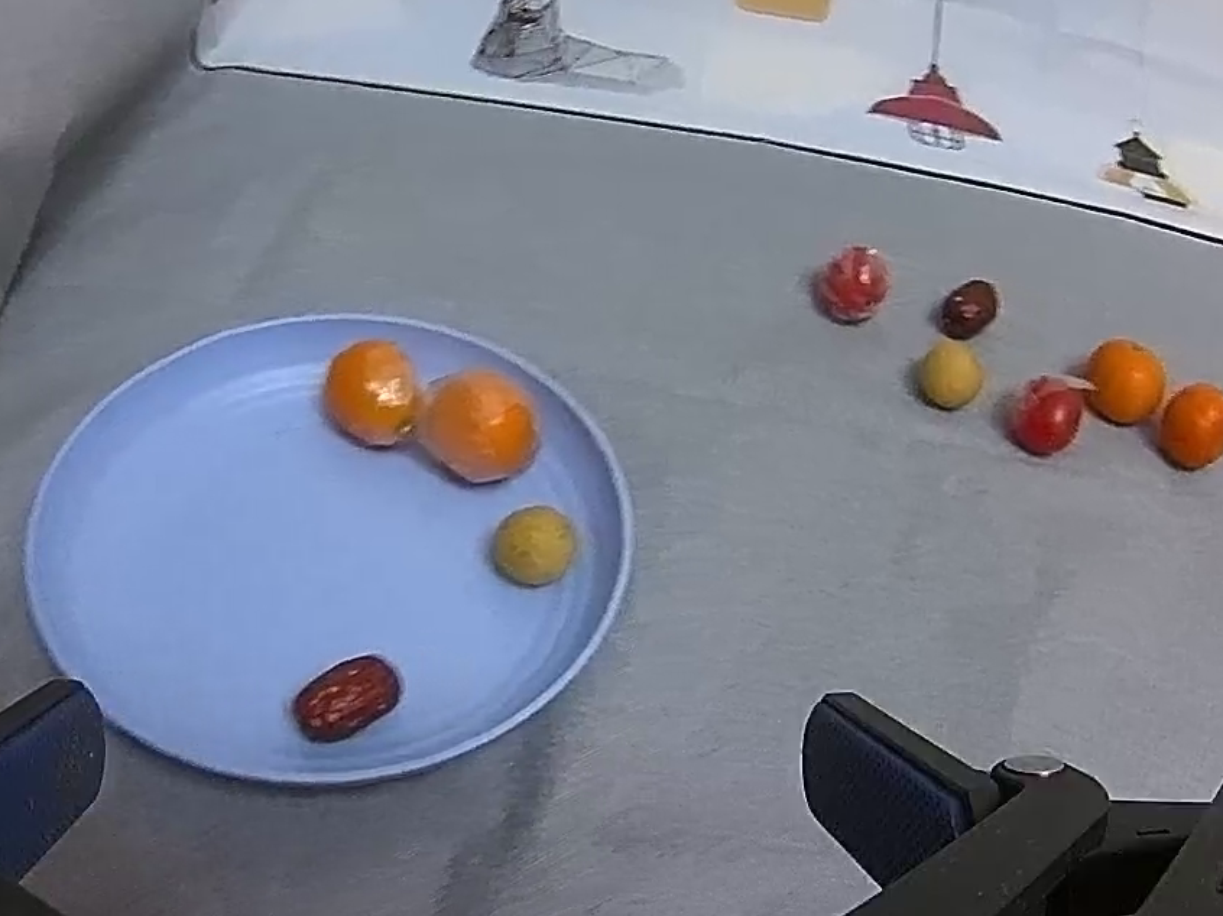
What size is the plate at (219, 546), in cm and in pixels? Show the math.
True span ≈ 19.8 cm
Opposite edges: (26, 550), (631, 550)
Apparent span = 631 - 26 = 605 px
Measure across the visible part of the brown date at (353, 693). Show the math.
True span ≈ 3.3 cm
Opposite edges: (300, 727), (393, 669)
Apparent span = √((393 - 300)² + (727 - 669)²) = 110 px
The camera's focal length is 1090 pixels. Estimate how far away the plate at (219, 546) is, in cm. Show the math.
Depth = focal length · true span / apparent span = 1090 · 19.8 / 605 = 35.7 cm
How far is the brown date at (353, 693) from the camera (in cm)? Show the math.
Depth = focal length · true span / apparent span = 1090 · 3.3 / 110 = 32.7 cm
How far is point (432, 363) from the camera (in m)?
0.41
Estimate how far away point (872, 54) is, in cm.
59.6
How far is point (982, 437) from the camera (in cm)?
40.5
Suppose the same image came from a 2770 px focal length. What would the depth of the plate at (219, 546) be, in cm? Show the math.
Depth = focal length · true span / apparent span = 2770 · 19.8 / 605 = 90.7 cm
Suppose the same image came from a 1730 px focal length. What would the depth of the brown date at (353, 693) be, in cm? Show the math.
Depth = focal length · true span / apparent span = 1730 · 3.3 / 110 = 51.9 cm
